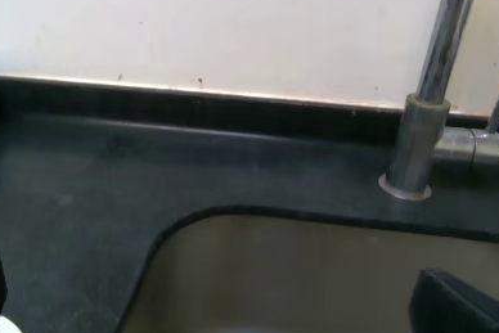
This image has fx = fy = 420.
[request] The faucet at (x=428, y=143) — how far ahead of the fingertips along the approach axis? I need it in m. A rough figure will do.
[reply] Roughly 0.26 m.
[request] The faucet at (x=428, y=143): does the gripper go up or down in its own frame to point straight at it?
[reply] Down.
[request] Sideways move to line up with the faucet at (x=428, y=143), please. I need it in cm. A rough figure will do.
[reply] 19 cm right.
